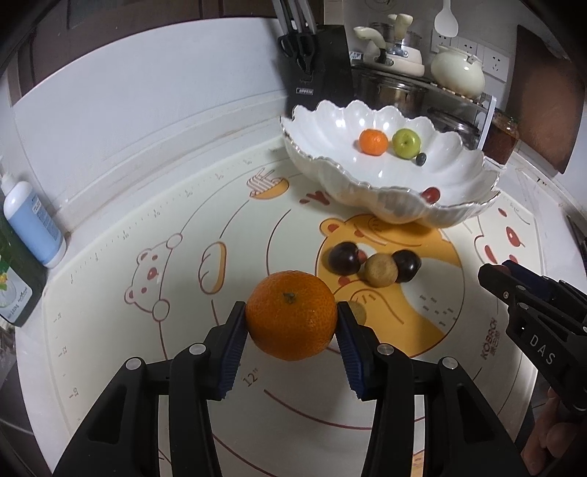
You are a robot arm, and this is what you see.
Operator: Relative to the camera, what is the 3D location of the big mandarin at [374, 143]? Give three values in inches along the axes x forward, y right, z down.
Robot: (11.2, 4.7, -6.0)
Operator: Locate the small brown longan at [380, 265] in 3D relative to the camera. Output x, y, z in inches, where the axes are x forward, y right, z down.
Robot: (6.3, 2.6, 0.5)
